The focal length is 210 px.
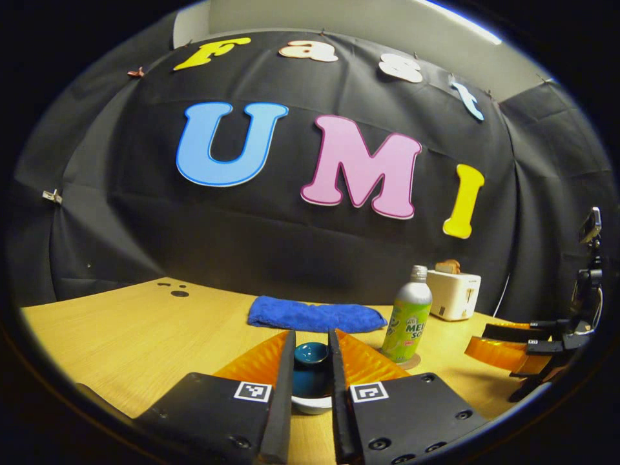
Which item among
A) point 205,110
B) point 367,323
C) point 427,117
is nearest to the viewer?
point 367,323

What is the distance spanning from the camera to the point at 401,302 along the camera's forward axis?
0.899 ft

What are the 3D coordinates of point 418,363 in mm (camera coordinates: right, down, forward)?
(186, 254, 249)

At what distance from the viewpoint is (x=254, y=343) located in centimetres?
31.3

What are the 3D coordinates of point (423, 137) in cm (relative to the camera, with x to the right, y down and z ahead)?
(41.2, -39.7, 60.0)

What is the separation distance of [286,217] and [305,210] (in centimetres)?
5.9

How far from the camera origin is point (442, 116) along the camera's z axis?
589 mm

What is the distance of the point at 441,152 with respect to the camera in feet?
1.979

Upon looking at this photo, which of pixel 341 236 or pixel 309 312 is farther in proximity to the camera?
pixel 341 236

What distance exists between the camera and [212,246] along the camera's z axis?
22.39 inches

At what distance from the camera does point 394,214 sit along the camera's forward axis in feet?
1.993

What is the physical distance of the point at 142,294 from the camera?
413mm

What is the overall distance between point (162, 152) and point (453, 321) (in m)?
1.108

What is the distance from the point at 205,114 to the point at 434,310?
1056 millimetres

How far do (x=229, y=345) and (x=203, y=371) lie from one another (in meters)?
0.094

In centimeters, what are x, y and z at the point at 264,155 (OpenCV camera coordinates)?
(-13.4, -25.9, 56.1)

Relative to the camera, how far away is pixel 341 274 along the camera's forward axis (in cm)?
60.7

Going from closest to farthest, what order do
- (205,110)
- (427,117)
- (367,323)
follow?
1. (367,323)
2. (205,110)
3. (427,117)

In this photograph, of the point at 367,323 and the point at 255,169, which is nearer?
the point at 367,323

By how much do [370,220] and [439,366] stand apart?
0.484 meters

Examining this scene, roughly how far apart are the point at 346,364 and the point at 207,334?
1.104ft

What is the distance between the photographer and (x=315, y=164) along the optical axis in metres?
0.582
